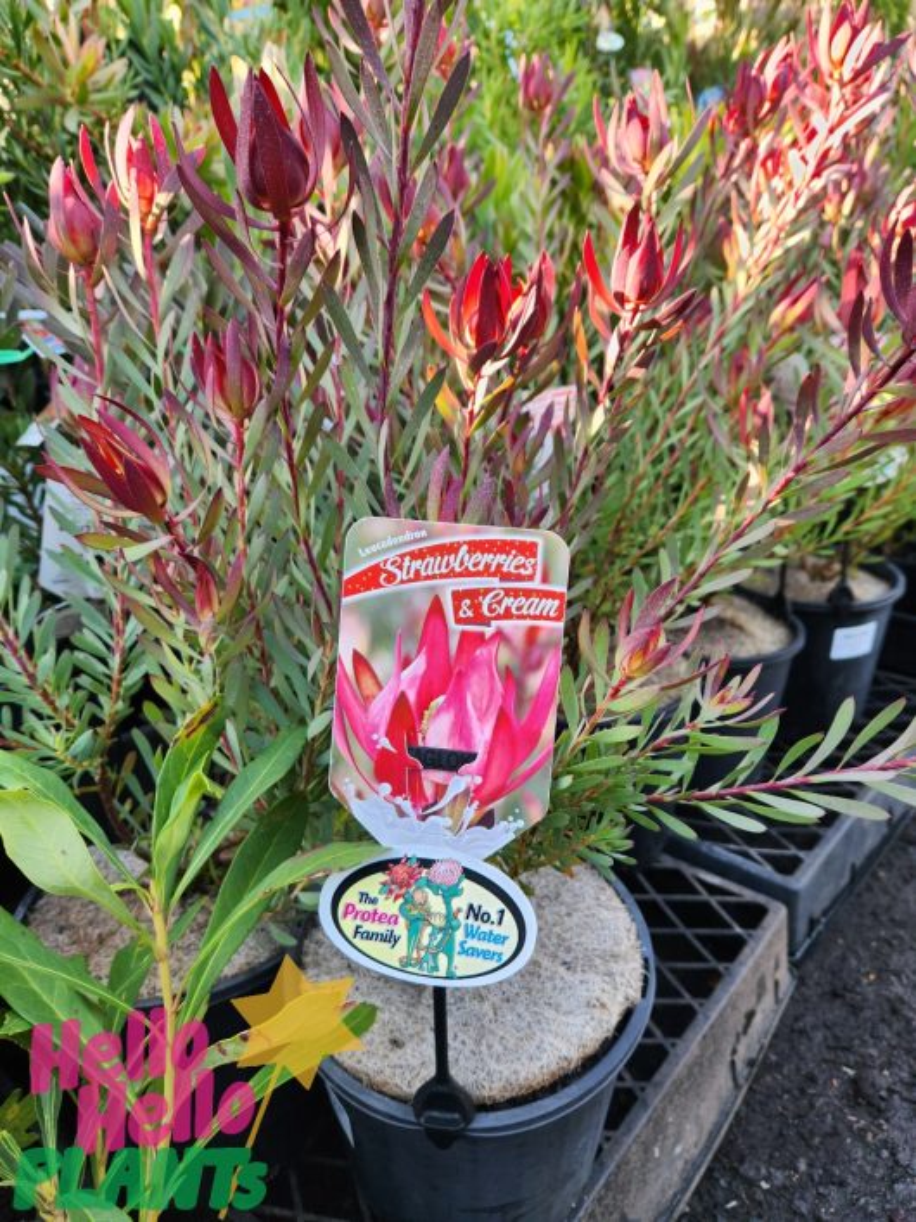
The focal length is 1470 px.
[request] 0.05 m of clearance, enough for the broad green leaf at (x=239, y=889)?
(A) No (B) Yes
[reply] (B)
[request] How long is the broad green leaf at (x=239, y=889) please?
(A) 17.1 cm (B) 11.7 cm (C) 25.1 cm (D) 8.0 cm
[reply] (B)
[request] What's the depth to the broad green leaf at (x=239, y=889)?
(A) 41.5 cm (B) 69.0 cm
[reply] (B)
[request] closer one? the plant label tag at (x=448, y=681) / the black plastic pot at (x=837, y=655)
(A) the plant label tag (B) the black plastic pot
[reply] (A)
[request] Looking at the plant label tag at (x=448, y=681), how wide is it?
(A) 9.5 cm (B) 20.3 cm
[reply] (A)
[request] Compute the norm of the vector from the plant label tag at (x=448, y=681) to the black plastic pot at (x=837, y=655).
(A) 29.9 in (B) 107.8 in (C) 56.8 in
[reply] (A)
